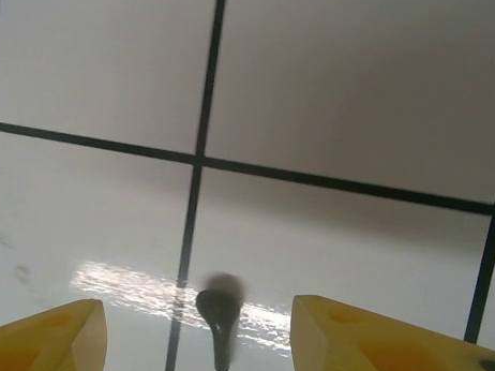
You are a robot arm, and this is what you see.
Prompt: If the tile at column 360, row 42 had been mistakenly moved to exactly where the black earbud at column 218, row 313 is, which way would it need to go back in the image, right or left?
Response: right

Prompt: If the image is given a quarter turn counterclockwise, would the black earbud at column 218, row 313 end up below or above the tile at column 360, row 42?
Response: below

